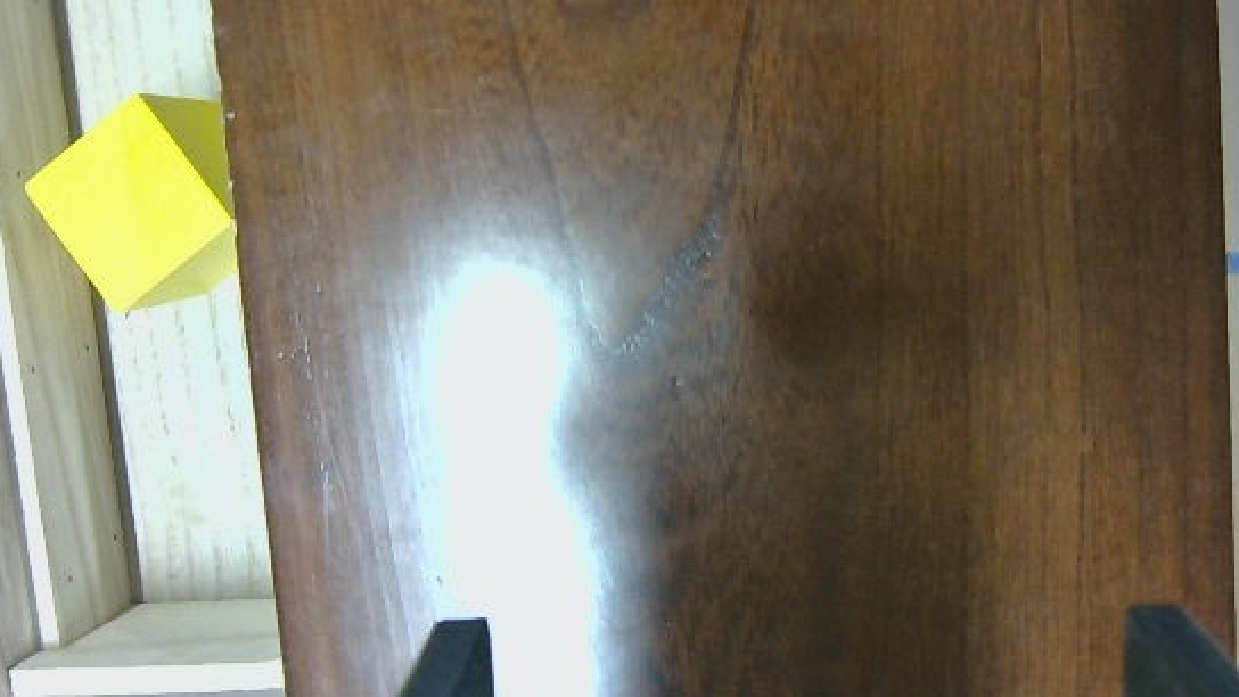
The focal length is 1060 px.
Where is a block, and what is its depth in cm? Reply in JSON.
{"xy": [133, 199], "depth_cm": 32.5}
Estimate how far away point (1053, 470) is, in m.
0.28
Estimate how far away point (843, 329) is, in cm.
27.7
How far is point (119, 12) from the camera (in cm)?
37.2
